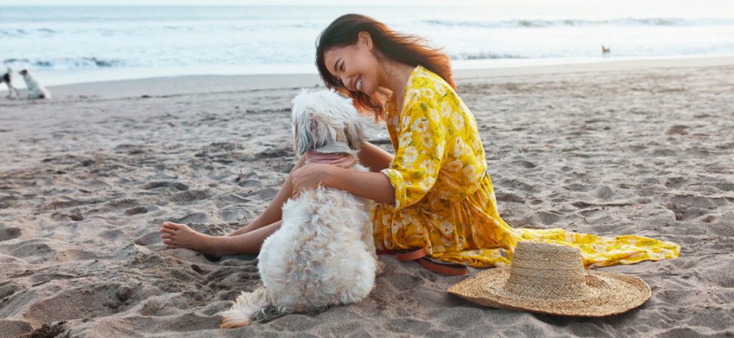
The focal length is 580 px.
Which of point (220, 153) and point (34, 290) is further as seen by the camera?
point (220, 153)

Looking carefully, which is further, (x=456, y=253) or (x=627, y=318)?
(x=456, y=253)

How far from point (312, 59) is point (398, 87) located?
56.1 feet

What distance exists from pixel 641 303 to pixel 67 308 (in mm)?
2574

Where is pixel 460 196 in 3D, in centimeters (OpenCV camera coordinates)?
(49, 14, 304)

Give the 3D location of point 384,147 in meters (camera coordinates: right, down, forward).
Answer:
(0.20, -0.24, 6.52)

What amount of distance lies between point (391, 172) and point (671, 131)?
508 centimetres

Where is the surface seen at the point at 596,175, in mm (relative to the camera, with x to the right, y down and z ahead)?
(1912, 57, 4867)

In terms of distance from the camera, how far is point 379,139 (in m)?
6.87

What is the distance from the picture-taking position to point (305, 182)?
2.54 metres

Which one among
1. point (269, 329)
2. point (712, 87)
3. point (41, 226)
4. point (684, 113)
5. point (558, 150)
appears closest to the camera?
point (269, 329)

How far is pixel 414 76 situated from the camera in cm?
287

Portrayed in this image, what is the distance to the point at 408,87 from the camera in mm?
2816

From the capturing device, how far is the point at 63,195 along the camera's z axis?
4.86 metres

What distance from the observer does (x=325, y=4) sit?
61.5m

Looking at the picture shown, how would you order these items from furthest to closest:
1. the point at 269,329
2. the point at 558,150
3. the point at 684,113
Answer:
the point at 684,113 → the point at 558,150 → the point at 269,329

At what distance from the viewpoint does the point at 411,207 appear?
10.3 feet

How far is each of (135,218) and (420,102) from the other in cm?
258

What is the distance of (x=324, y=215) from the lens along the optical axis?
2439mm

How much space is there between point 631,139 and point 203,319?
5.11 metres

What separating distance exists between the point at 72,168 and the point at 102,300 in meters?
3.52

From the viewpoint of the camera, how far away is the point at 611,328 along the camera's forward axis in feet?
7.72
